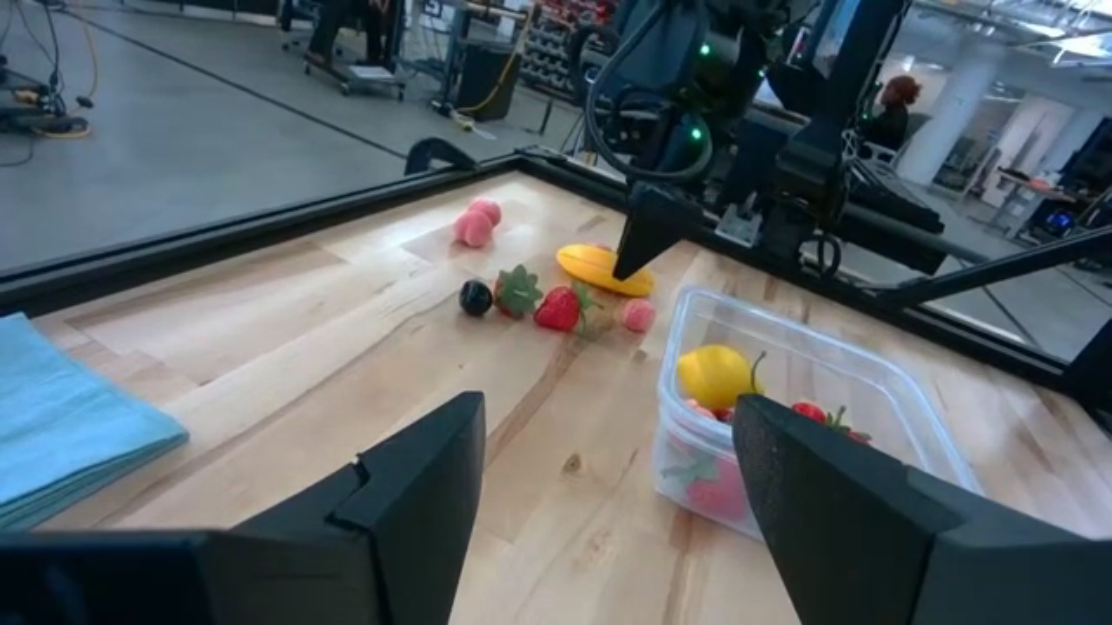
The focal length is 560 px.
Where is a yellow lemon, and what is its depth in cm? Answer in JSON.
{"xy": [713, 375], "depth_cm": 38.5}
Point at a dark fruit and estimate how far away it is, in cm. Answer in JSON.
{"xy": [476, 297], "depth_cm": 43.4}
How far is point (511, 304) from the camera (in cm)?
45.2
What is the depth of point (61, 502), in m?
0.223
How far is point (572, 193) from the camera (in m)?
0.813
